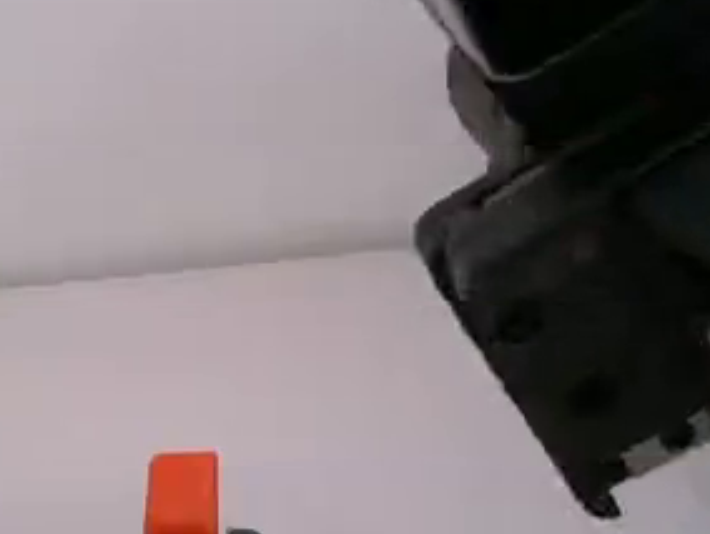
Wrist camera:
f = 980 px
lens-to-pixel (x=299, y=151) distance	97.3 centimeters.
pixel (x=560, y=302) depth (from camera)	14.5 centimeters.
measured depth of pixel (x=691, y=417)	16.9 centimeters.
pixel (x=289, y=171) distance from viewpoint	98.2 centimeters.
